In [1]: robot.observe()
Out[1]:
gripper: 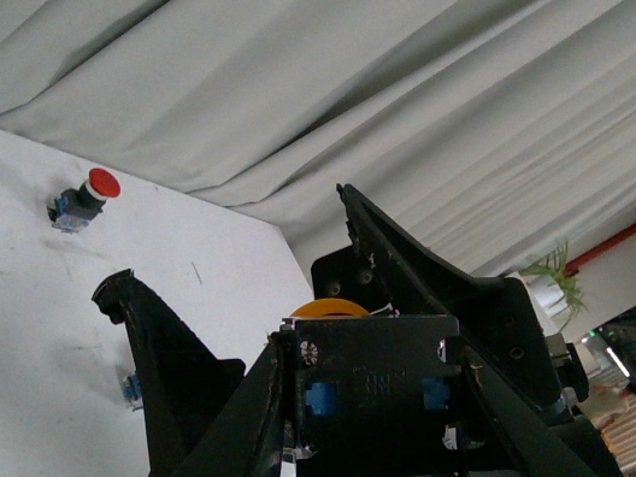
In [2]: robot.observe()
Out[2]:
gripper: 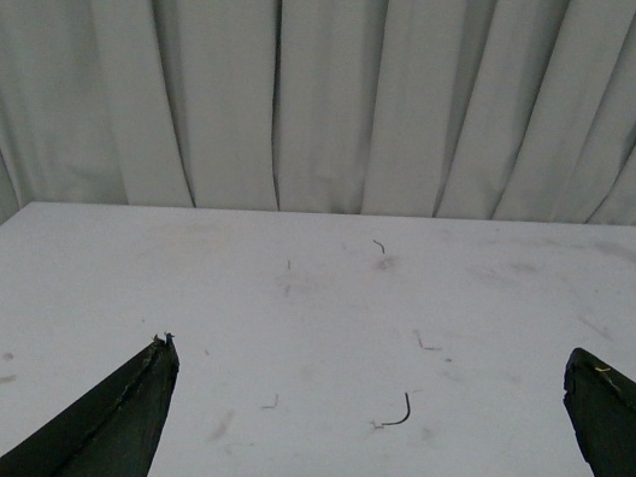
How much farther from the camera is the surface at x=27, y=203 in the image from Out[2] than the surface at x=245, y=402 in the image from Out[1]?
0.620 metres.

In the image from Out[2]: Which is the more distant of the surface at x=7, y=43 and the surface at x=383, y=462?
The surface at x=7, y=43.

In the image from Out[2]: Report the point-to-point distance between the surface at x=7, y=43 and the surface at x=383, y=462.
0.619 metres.

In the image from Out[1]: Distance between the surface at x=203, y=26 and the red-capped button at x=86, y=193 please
0.212 metres.

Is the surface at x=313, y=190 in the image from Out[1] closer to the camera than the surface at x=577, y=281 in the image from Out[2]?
No.

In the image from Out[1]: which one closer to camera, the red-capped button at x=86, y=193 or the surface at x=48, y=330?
The surface at x=48, y=330.

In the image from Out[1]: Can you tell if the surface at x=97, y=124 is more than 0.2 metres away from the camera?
Yes.

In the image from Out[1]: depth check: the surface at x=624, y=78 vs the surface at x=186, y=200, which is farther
The surface at x=624, y=78.

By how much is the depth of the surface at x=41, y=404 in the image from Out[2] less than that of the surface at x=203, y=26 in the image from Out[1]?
0.101 metres.

